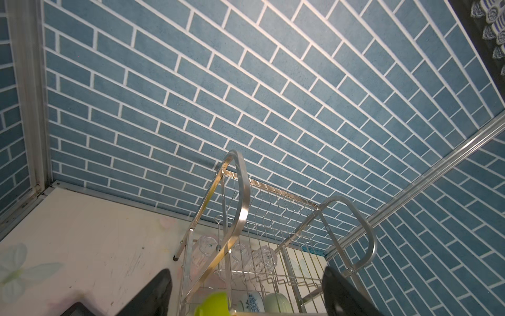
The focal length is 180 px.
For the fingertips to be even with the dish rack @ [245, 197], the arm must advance fourteen centimetres.
